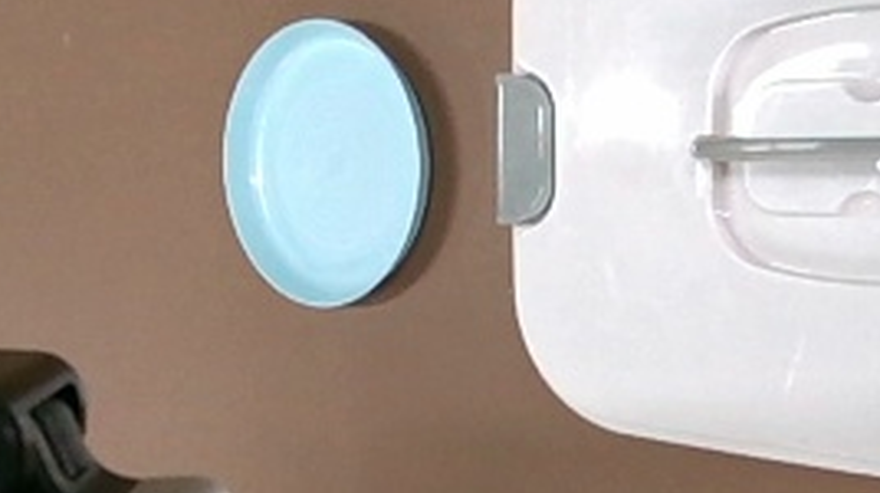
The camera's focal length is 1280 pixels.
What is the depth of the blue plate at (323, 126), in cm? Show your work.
True size: about 17.7 cm
Edges: (326, 21), (326, 304)
Apparent size = 304 - 21 = 283 px
Depth = focal length * true size / apparent size = 1280 * 17.7 / 283 = 80.1 cm
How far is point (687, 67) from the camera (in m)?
0.486
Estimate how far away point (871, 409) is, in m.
0.457
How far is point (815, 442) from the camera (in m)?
0.474
